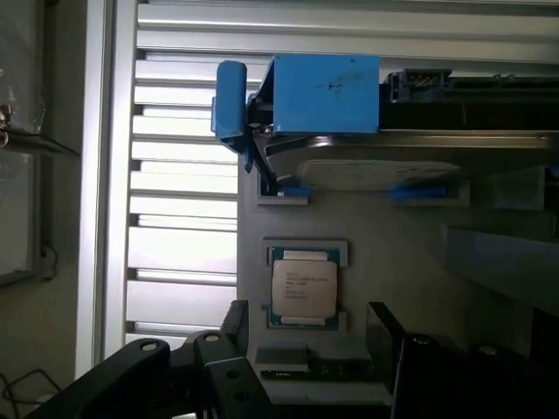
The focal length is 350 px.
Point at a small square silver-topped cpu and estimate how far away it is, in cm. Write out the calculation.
Position in the image: (303, 284)
Edge pixels: (272, 289), (336, 289)
Size in pixels = 336 − 272 = 64 px
Actual size ≈ 4.2 cm
Distance = focal length × actual size / size in pixels = 350 × 4.2 / 64 = 23.0 cm
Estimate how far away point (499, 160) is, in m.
0.110
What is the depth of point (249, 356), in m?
0.238
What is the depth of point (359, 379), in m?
0.216
